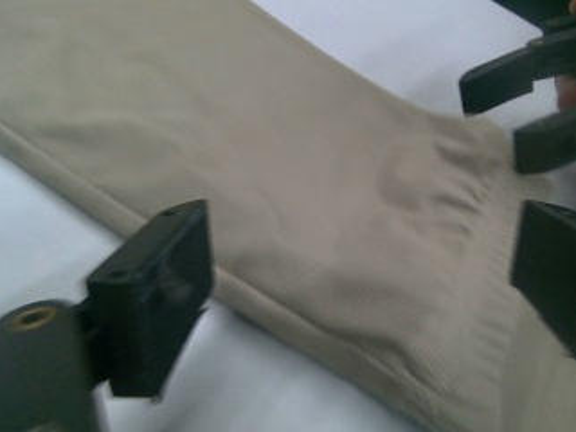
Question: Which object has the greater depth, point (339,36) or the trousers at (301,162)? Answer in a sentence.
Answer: Out of point (339,36) and the trousers at (301,162), the one further from the camera is point (339,36).

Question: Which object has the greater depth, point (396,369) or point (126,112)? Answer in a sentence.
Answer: Out of point (396,369) and point (126,112), the one further from the camera is point (126,112).

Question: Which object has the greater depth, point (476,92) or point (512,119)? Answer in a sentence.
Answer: Out of point (476,92) and point (512,119), the one further from the camera is point (512,119).

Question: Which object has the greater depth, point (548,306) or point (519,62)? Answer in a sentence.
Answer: Out of point (548,306) and point (519,62), the one further from the camera is point (519,62).

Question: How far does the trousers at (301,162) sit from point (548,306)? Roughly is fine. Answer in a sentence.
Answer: Measured point to point, point (548,306) and the trousers at (301,162) are 12 centimetres apart.

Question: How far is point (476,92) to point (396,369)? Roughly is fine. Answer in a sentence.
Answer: The segment joining point (476,92) and point (396,369) has a length of 15 centimetres.

